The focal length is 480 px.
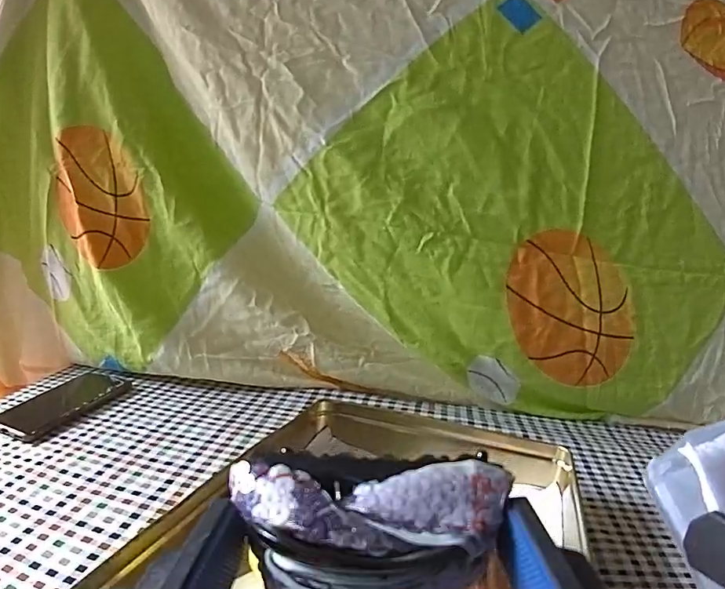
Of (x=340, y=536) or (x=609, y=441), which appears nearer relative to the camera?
(x=340, y=536)

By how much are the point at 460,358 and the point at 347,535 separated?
0.415 metres

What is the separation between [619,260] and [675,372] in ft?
0.499

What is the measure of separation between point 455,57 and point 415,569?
46.3cm

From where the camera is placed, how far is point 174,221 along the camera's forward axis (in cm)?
47.9

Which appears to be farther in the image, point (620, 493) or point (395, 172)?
point (395, 172)

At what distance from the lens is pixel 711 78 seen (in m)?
0.416

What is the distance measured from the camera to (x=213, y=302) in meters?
0.495

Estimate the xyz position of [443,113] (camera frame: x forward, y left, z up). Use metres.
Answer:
(0.439, -0.076, 0.178)

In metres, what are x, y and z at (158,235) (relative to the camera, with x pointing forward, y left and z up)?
(0.482, 0.217, 0.070)

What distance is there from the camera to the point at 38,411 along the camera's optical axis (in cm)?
37.4

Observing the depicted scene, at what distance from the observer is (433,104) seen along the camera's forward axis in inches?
17.25

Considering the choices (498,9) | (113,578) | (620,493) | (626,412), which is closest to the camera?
(113,578)

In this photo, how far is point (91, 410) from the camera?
407mm

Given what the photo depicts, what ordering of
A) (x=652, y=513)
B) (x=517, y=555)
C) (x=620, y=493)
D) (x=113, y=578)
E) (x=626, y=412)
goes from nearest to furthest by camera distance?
(x=517, y=555) → (x=113, y=578) → (x=652, y=513) → (x=620, y=493) → (x=626, y=412)

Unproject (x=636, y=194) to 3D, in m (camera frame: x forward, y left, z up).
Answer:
(0.440, -0.284, 0.117)

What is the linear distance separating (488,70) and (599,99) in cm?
12.0

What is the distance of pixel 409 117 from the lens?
0.443m

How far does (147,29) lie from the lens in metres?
0.452

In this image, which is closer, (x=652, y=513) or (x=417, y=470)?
(x=417, y=470)

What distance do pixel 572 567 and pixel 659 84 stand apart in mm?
538

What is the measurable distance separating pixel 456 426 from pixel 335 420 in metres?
0.096

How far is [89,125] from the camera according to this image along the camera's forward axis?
45.4cm
